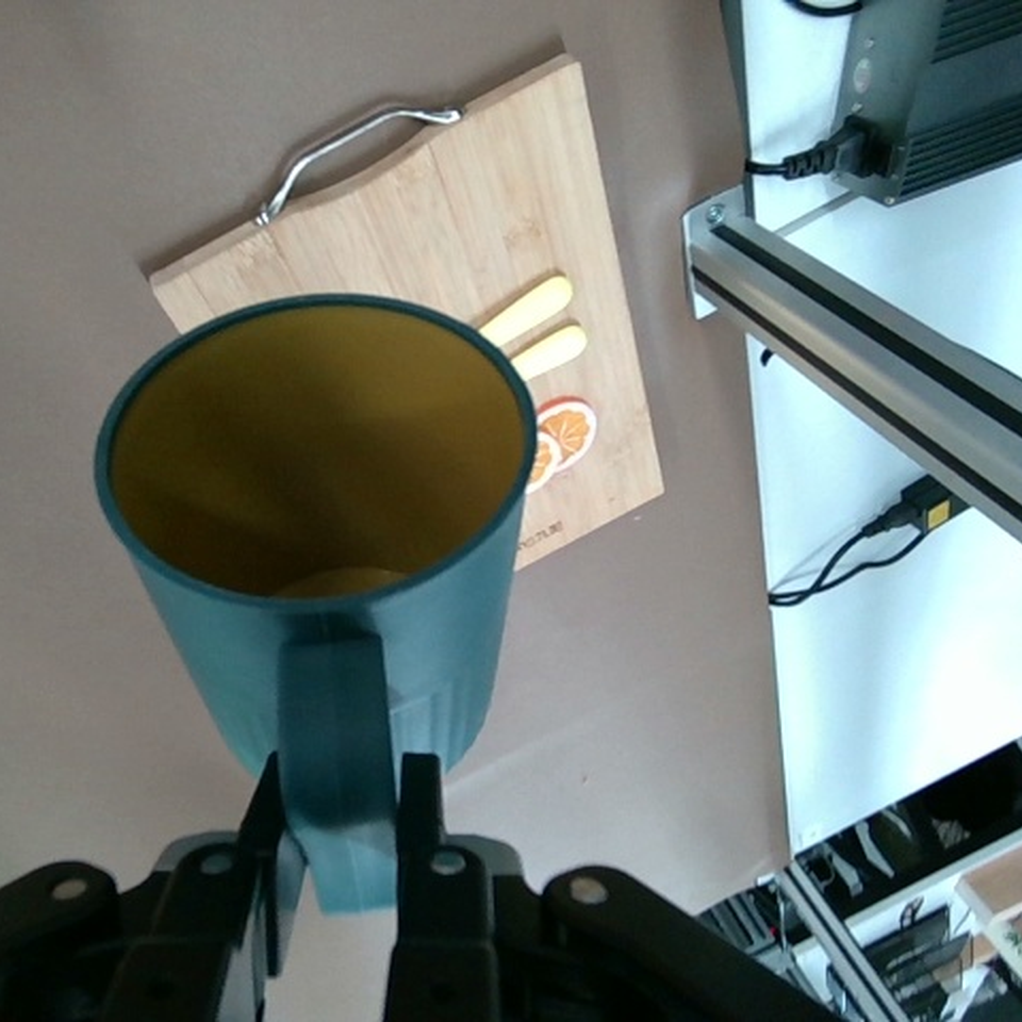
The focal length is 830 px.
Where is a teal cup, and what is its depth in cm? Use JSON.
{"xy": [314, 467], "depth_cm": 20.4}
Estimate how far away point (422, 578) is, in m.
0.136
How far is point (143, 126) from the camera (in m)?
0.375
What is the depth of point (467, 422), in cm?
17.8
